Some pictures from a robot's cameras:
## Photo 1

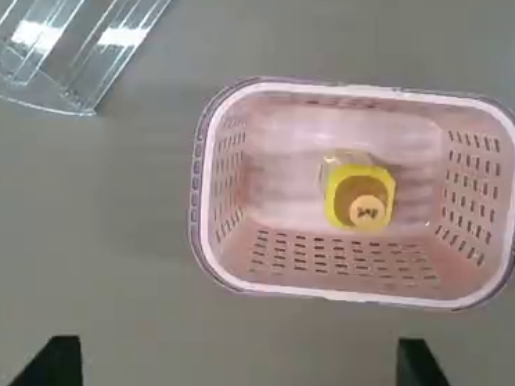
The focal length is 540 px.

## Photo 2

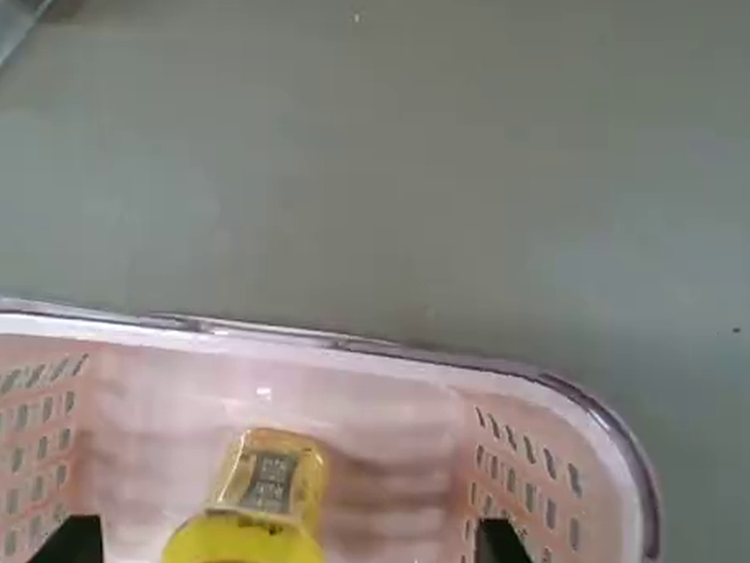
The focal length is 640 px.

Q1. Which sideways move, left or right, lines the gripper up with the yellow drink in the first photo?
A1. right

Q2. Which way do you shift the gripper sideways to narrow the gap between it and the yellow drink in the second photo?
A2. left

